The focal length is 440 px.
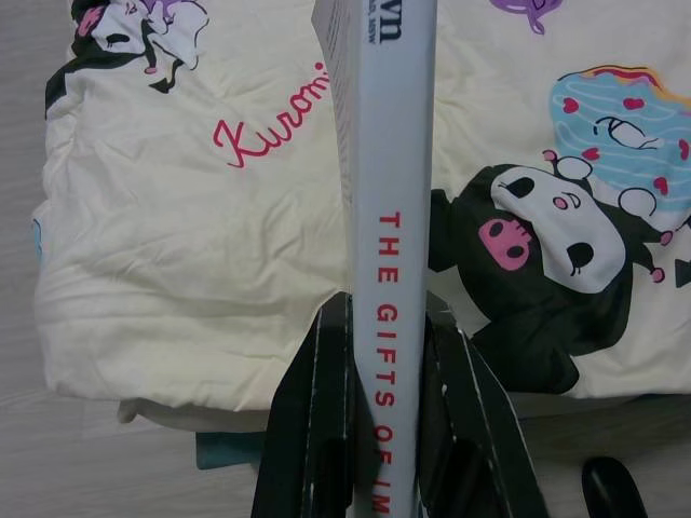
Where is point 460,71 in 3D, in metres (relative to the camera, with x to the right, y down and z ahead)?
(0.093, -0.169, 0.374)

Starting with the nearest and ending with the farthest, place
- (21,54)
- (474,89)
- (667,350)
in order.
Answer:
(667,350) → (474,89) → (21,54)

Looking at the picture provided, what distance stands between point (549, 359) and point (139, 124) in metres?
0.368

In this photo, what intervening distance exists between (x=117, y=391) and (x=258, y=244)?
0.155 metres

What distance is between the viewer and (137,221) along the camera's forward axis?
330mm

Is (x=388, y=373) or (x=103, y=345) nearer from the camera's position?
(x=388, y=373)

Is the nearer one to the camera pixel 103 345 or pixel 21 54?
pixel 103 345

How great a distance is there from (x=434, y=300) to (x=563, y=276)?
0.869ft

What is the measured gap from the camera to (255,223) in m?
0.324

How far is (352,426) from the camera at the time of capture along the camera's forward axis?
0.226 ft

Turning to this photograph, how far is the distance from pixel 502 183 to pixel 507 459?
0.295 m

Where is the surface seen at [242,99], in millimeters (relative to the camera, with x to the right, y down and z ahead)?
(-93, -145, 374)

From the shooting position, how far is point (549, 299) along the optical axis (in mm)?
315

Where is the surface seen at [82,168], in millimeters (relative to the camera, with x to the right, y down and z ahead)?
(-225, -85, 367)

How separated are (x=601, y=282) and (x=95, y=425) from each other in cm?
76.9

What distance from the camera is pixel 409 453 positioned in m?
0.078

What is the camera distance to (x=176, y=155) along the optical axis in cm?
35.0

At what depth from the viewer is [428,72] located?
0.068 meters

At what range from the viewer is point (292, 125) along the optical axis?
0.365 metres

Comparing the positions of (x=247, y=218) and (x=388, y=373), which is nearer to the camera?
(x=388, y=373)

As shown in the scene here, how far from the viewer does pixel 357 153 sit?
0.229 ft

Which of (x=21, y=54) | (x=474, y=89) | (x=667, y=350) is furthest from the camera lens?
(x=21, y=54)

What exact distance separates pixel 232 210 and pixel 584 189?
0.261 m
